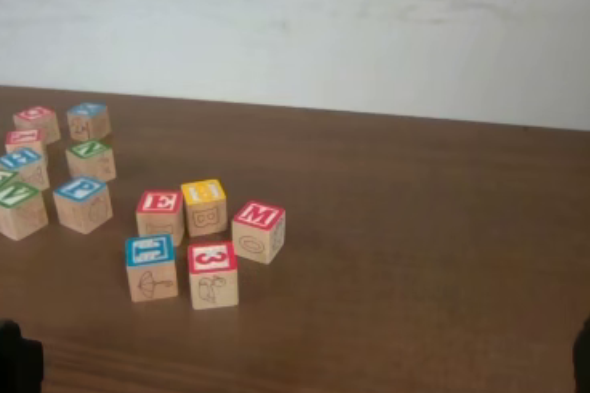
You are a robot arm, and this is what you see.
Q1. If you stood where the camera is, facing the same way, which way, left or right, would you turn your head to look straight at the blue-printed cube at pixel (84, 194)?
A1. left

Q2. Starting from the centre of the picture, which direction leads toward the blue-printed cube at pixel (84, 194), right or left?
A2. left

